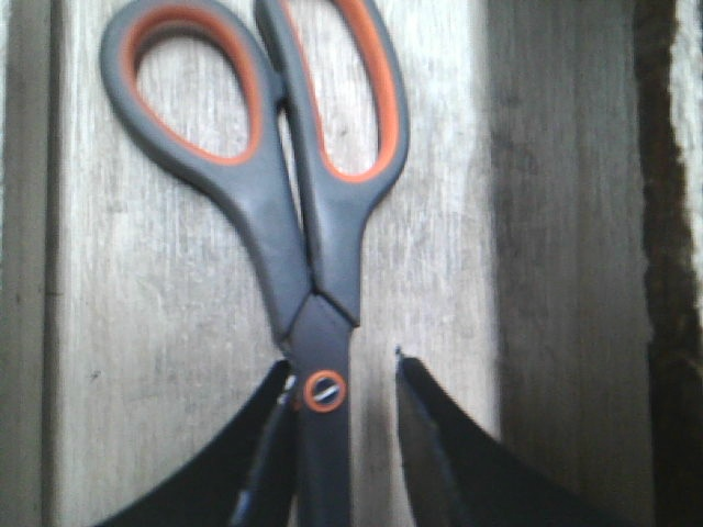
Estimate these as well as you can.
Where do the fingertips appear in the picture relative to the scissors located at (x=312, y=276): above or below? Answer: In the picture, the fingertips are below the scissors located at (x=312, y=276).
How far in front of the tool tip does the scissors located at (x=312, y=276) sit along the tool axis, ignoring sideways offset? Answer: About 1.3 in along the axis.
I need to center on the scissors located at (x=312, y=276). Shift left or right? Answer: Pretty sure it's left.
